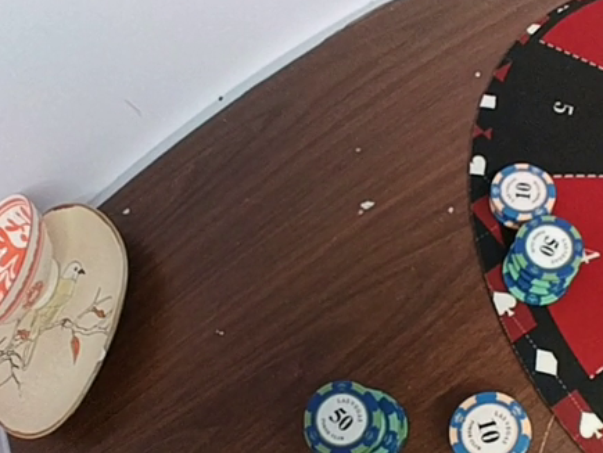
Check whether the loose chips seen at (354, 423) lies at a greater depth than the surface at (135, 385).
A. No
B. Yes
A. No

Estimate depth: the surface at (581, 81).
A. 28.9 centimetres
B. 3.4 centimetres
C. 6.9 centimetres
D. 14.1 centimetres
A. 28.9 centimetres

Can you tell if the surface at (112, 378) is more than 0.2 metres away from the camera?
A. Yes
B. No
A. Yes

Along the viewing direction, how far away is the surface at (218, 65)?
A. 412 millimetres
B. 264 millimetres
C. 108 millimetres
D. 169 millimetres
A. 412 millimetres

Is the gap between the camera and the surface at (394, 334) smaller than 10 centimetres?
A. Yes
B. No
B. No

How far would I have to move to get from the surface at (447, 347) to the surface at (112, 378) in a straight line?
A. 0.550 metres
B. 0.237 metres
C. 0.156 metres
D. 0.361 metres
B. 0.237 metres

